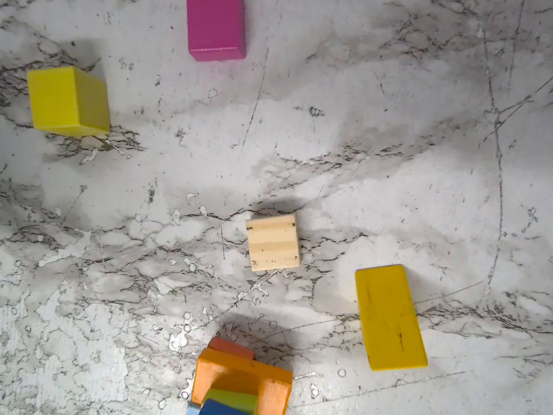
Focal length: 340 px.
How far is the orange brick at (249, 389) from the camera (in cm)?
20.0
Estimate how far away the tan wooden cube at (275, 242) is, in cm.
20.1
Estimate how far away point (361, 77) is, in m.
0.19
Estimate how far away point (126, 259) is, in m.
0.23
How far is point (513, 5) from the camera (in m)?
0.18
